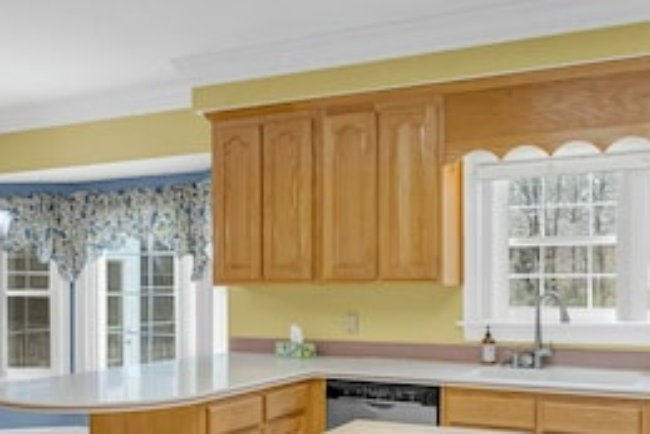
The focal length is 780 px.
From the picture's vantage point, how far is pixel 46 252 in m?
6.17

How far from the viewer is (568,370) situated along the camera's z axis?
147 inches

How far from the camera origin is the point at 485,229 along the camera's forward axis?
4230mm

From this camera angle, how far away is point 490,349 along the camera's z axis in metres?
3.99

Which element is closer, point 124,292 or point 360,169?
point 360,169

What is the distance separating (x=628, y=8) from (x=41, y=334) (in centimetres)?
507

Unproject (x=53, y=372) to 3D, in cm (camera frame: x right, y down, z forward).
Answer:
(-219, 127, 630)

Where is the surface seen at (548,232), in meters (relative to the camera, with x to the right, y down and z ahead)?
(1.19, 0.09, 4.12)

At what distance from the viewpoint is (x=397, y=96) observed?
4.07m

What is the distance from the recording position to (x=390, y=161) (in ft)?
13.4

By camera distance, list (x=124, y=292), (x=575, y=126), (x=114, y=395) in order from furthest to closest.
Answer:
(x=124, y=292) > (x=575, y=126) > (x=114, y=395)

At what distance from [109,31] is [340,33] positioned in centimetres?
118

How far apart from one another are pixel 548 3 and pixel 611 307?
4.98 feet

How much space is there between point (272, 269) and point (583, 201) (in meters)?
1.71

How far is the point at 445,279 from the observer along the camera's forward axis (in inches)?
158

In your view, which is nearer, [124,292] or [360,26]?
[360,26]

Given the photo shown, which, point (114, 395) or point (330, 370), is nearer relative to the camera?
point (114, 395)

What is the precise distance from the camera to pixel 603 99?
3.66 m

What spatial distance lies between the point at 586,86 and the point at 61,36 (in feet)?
8.68

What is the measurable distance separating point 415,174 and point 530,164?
0.64 m

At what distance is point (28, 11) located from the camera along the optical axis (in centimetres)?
381

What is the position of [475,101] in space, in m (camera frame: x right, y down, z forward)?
(0.76, -0.57, 3.96)

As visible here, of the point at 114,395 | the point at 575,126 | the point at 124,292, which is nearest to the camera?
the point at 114,395
